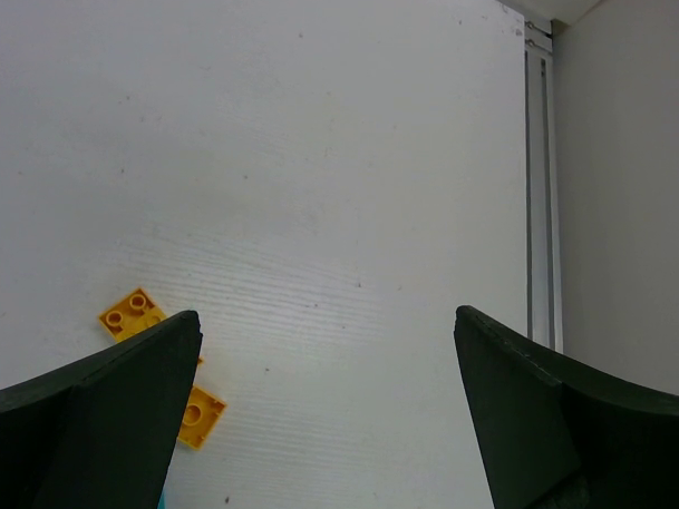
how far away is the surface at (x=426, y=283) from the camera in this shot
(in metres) Looks like 0.381 metres.
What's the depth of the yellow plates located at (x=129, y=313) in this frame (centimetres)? Its depth is about 27.3 centimetres.
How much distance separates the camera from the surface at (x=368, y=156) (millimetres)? Approximately 394 millimetres.
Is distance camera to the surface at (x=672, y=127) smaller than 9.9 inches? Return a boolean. false
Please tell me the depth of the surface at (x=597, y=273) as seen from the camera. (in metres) 0.454 metres, roughly.
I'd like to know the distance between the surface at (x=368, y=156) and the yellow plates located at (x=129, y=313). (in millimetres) Approximately 233 millimetres.
